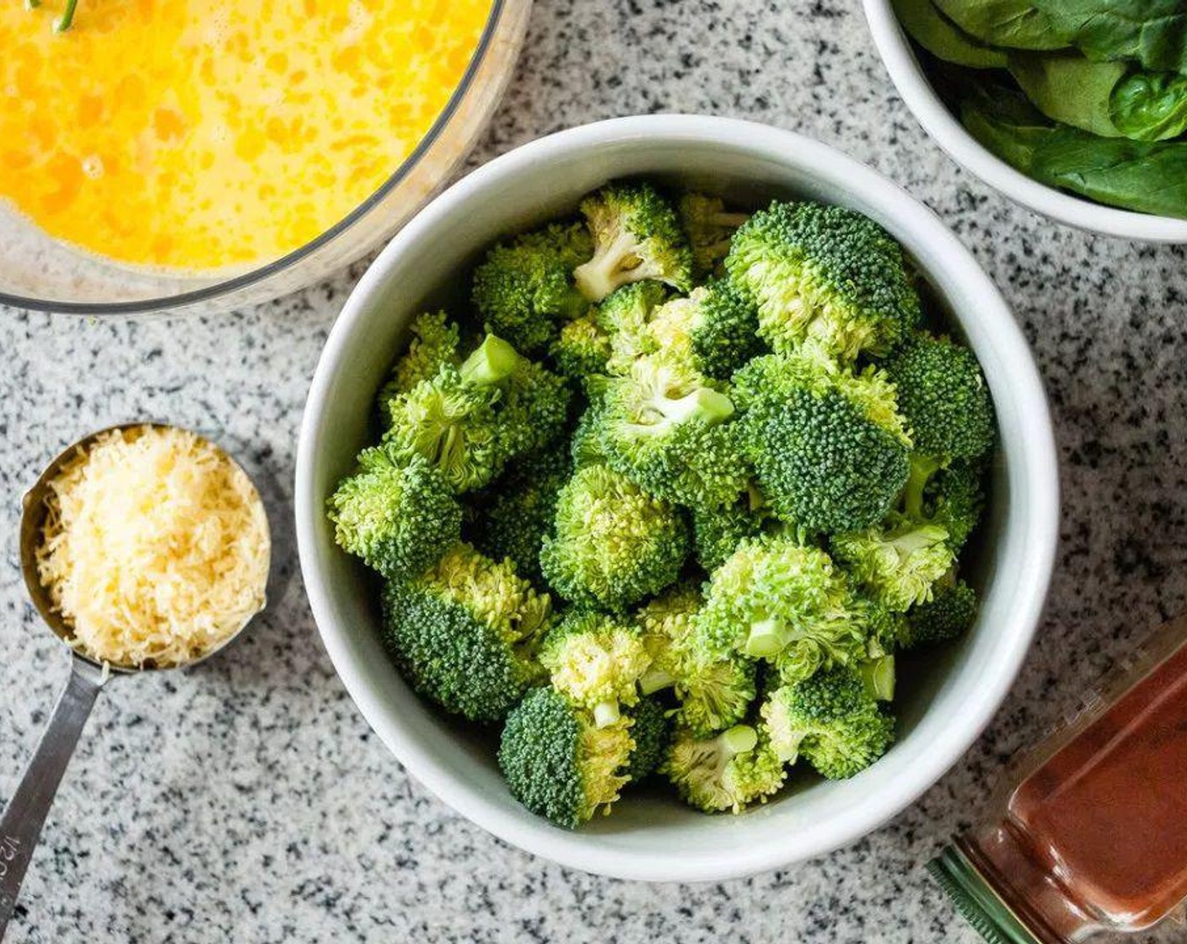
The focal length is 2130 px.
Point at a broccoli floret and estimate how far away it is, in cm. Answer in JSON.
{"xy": [825, 281], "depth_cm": 46.1}
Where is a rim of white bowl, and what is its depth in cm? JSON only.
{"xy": [971, 709], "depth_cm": 45.4}
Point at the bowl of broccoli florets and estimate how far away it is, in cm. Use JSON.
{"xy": [675, 496], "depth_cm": 47.1}
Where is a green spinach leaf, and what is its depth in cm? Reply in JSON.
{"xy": [1071, 88], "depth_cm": 46.0}
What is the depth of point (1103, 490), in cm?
53.4
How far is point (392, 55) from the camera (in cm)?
54.2
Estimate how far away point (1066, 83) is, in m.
0.462
